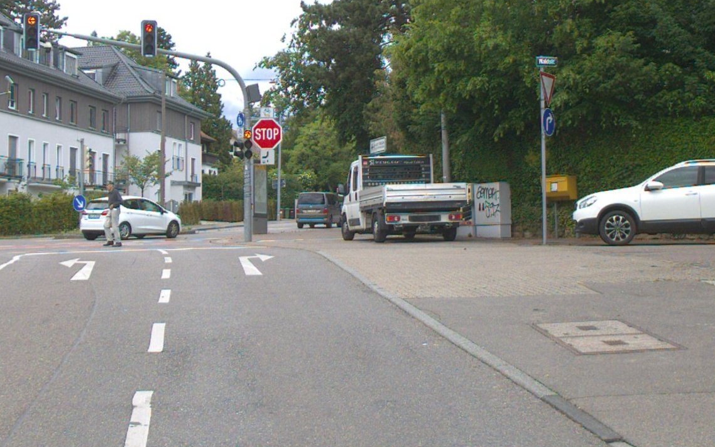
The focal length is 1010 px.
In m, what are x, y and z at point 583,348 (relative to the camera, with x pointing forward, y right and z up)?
(8.57, 1.87, -0.99)

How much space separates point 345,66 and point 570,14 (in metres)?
15.9

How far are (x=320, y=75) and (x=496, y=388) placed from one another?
32.2 metres

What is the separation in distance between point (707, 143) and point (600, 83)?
8.70ft

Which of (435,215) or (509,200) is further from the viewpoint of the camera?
(509,200)

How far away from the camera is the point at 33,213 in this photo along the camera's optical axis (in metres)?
50.3

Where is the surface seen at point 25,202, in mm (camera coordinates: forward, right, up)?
(49831, -16494, 993)

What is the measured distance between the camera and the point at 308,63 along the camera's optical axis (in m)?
42.3

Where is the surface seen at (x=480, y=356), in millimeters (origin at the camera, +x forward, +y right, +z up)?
(8401, 1004, -1031)

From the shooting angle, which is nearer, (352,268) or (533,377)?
(533,377)

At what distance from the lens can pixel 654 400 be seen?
264 inches

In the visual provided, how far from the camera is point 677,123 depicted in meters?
22.9

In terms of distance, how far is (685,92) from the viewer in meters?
23.1

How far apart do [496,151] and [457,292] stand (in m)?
15.5

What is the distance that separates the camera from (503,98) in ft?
84.0

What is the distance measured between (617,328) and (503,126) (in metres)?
16.3

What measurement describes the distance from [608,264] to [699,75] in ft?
29.0

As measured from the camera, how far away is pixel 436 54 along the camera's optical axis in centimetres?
2556

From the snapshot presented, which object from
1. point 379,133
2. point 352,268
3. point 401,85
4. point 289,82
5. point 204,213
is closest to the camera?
point 352,268

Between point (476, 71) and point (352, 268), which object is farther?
point (476, 71)

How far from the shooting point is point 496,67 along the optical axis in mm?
24246

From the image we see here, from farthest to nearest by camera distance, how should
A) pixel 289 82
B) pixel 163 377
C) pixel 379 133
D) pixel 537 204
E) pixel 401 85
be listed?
pixel 289 82 > pixel 379 133 > pixel 401 85 > pixel 537 204 > pixel 163 377

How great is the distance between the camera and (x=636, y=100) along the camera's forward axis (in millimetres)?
23655
